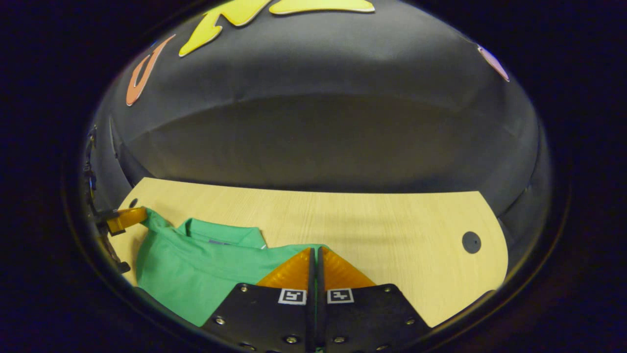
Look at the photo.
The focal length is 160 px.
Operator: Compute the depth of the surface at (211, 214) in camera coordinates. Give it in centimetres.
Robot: 23.4 centimetres
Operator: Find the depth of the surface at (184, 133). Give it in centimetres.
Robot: 21.5 centimetres
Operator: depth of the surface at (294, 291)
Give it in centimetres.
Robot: 6.3 centimetres
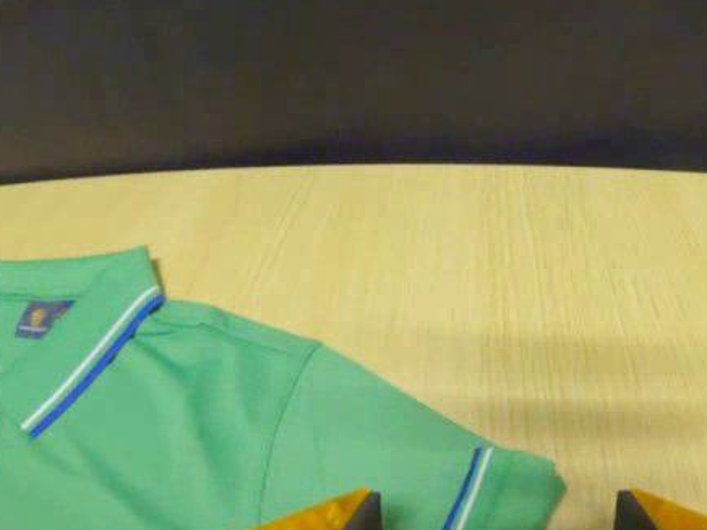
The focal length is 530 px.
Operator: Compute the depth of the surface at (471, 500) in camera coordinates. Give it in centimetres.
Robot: 16.1 centimetres
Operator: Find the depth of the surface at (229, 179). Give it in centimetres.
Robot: 34.4 centimetres
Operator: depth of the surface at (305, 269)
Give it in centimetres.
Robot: 26.6 centimetres
